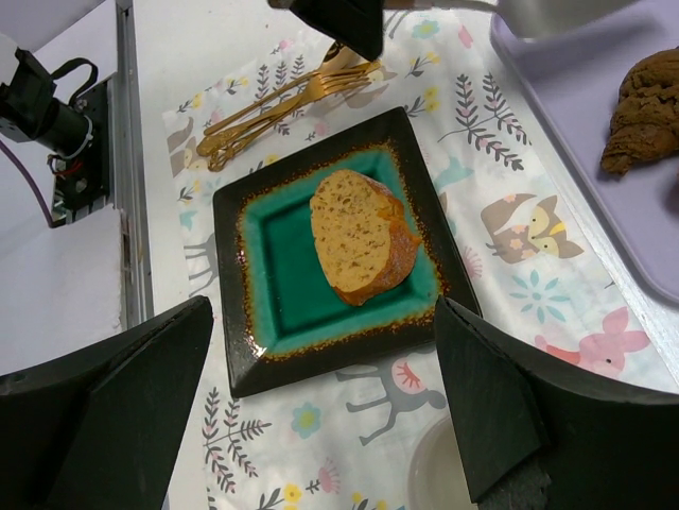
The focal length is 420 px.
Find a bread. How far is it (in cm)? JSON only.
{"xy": [366, 244], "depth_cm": 32.5}
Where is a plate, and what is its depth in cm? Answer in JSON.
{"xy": [291, 332], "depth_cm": 35.1}
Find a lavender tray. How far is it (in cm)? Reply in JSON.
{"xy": [571, 73], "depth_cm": 33.4}
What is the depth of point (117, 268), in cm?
47.2
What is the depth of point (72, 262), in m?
0.508
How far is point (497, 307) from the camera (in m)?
0.296
